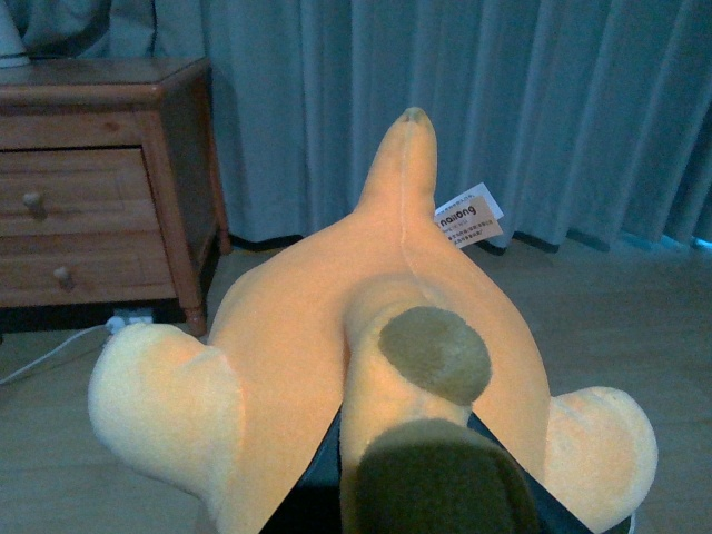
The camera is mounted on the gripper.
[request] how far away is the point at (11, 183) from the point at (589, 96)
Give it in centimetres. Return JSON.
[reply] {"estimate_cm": 120}
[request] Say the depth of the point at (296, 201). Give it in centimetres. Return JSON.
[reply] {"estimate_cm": 120}
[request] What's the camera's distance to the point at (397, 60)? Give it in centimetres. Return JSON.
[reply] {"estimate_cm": 102}
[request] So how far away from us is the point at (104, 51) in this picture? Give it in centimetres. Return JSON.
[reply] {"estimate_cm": 97}
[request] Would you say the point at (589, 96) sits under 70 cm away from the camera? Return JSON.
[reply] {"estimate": false}
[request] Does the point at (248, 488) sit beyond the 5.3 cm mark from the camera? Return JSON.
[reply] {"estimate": true}
